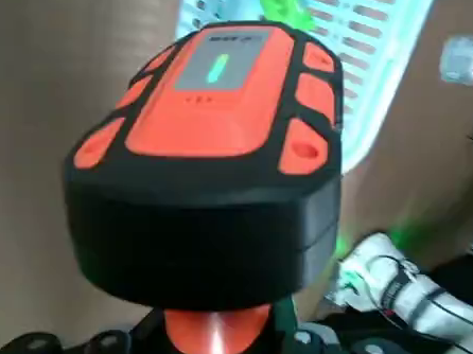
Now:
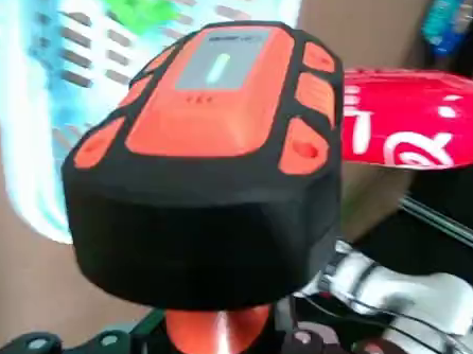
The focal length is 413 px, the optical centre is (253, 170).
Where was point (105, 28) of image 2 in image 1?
hidden
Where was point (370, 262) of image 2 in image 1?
[436, 287]
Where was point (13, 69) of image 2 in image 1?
hidden
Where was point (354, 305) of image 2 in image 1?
[415, 325]
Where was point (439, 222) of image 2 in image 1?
out of view
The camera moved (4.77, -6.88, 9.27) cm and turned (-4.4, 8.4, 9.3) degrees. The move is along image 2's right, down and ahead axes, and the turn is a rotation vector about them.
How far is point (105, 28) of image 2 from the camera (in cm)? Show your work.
Same point in image 1: hidden, so can't triangulate
Depth by eye: about 43.0 cm
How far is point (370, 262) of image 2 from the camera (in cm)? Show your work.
Same point in image 1: (436, 287)
Lens distortion: small
With the camera's turn undone = (436, 287) rotated by (4.4, -8.4, -9.3) degrees = (378, 224)
Parallax in y = 224 - 262 = -38 px
Pixels from centre = 224 - 170 = 54 px
Depth = (focal length * move down - pixels from centre * move ahead) / parallax = (413 * (-6.88) - 54 * 9.27) / (-38) = (-2841.44 - 500.58) / (-38) = -3342.02 / (-38) = 87.9 cm
